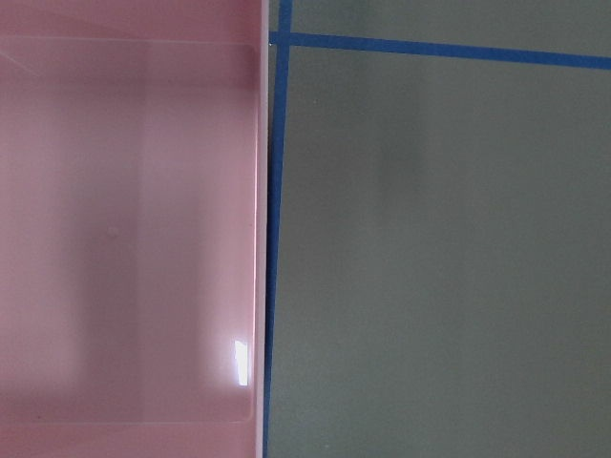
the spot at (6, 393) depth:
0.345 meters
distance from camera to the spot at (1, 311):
0.343 meters
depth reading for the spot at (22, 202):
0.342 meters
